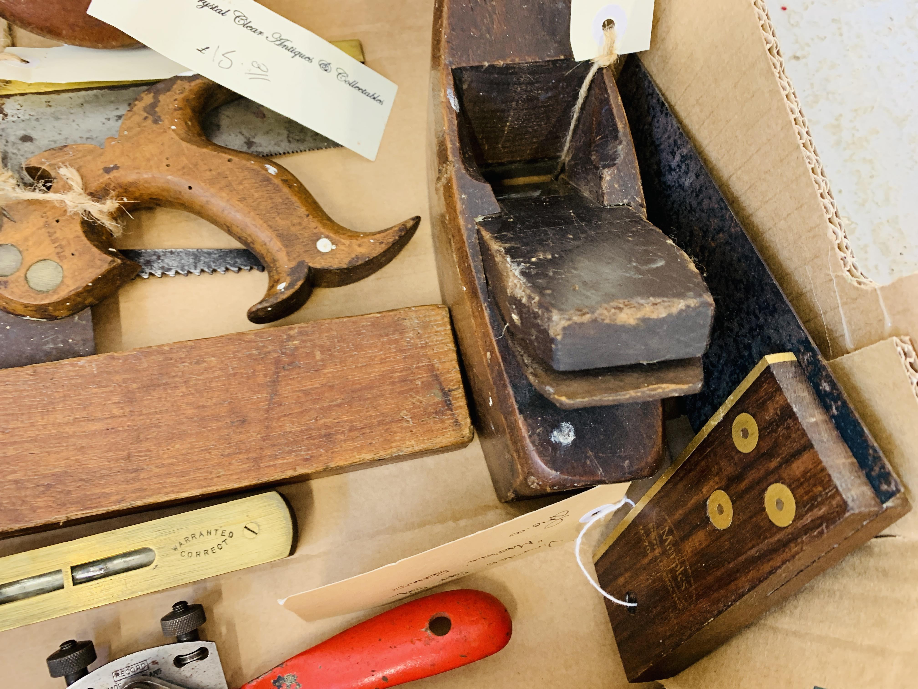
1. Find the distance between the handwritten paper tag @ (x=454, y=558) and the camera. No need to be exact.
Around 233 mm.
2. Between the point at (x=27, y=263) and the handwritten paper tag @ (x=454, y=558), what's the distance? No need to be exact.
That's roughly 179 mm.
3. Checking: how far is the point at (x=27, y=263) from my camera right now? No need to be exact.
That's 243 mm.
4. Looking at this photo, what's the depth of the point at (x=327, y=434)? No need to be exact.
Somewhere near 241 mm.
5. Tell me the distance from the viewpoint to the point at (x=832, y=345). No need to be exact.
The point at (x=832, y=345) sits about 203 mm away.
